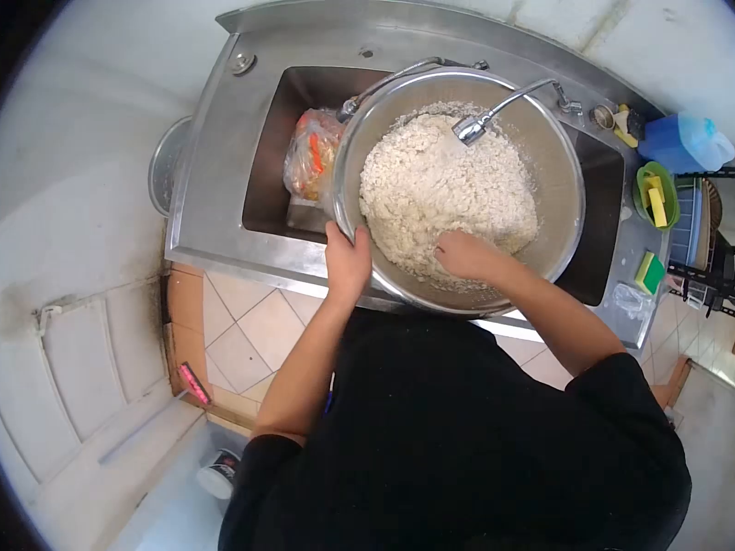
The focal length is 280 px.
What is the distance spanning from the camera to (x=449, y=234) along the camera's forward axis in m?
0.466

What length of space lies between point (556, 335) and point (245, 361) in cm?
182.3

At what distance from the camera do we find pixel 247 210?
684 mm

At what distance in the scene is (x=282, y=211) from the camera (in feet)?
2.901

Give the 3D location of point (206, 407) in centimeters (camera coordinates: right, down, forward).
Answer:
(-132.3, 102.0, 181.1)

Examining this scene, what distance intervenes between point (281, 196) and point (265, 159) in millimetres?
176

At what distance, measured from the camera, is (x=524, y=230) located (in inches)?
21.04

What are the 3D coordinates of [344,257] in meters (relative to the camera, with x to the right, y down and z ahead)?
(-0.036, -0.028, 0.450)

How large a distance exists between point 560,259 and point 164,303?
2.318 meters

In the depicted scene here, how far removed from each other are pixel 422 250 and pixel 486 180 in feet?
0.645

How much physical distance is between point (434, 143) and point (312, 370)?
446 millimetres

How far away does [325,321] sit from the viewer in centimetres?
41.2

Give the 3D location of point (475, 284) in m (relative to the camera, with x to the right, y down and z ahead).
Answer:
(0.221, 0.017, 0.551)

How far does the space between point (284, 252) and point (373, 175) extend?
28.7 centimetres

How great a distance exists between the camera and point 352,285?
435 millimetres

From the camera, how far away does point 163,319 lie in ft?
5.734

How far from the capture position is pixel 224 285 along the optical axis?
1647mm

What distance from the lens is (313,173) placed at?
0.807m
